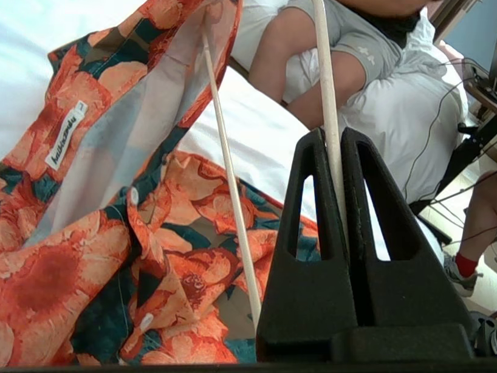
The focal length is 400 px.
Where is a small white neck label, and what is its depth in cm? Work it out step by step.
Position in the image: (75, 116)
Opposite edges: (50, 166), (81, 101)
Apparent size = sqrt((81 - 50)^2 + (166 - 101)^2) = 72 px
Actual size ≈ 5.6 cm
Depth = focal length * actual size / apparent size = 400 * 5.6 / 72 = 31.1 cm
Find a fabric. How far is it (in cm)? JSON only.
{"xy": [356, 38], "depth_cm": 129.4}
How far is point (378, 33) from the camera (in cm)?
134.2
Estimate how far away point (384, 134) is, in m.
1.222
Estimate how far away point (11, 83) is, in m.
0.431
